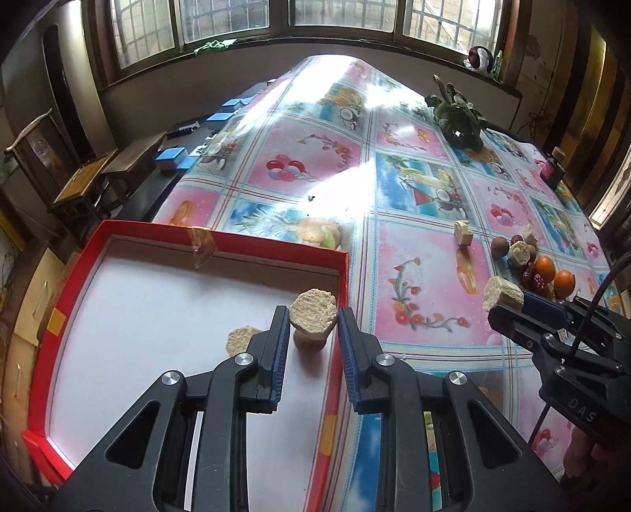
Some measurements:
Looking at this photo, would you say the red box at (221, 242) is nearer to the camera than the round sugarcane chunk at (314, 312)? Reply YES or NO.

NO

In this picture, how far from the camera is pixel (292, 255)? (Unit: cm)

Depth: 18.9 centimetres.

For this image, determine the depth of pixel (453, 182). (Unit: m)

It's roughly 0.290 metres from the lens.

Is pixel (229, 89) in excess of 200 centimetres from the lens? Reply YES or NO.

NO

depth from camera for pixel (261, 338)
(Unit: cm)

It's 9.3 centimetres away.

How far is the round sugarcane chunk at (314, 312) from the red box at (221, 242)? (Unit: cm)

About 11.3 centimetres.

